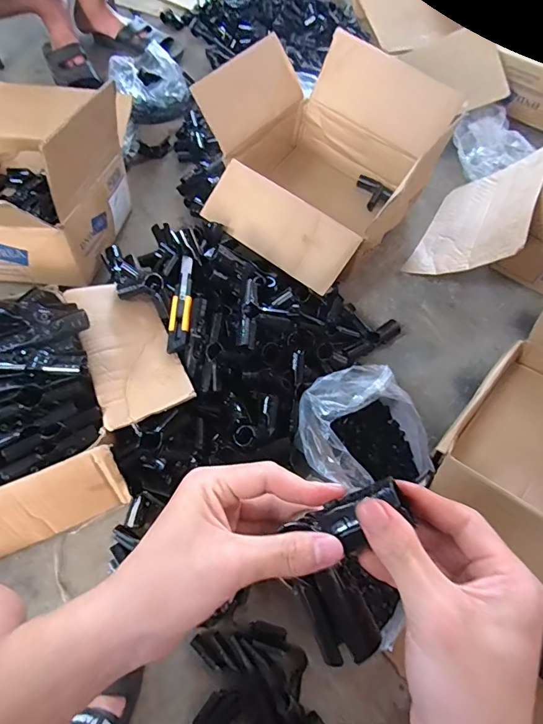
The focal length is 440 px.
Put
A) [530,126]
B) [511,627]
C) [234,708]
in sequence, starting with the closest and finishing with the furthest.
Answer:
1. [511,627]
2. [234,708]
3. [530,126]

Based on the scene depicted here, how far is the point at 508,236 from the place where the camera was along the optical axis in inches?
32.53

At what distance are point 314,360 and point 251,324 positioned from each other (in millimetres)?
148

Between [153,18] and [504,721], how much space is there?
5.682 feet

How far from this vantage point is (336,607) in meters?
0.255

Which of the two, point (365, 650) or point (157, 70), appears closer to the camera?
point (365, 650)

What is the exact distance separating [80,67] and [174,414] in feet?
3.546

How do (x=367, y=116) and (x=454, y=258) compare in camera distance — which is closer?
(x=454, y=258)

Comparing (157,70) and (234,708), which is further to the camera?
(157,70)

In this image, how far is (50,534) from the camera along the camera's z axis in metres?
0.667

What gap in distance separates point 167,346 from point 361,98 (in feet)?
2.427

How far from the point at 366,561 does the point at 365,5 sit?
1.784 meters

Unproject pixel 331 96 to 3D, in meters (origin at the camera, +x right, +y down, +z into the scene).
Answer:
(0.138, -0.607, 1.008)

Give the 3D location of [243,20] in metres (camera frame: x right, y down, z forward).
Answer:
(-0.083, -1.024, 1.323)

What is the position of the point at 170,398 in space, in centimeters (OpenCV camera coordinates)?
(-15.5, 5.6, 67.5)

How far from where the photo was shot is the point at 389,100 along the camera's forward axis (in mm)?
984

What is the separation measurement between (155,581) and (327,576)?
0.100 metres

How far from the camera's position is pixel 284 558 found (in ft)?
0.779

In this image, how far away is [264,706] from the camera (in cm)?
58.7

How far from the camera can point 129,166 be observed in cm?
108.4

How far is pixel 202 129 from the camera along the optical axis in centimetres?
107.9

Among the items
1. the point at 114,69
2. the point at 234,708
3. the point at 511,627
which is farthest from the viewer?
the point at 114,69

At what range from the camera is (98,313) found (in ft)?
2.346
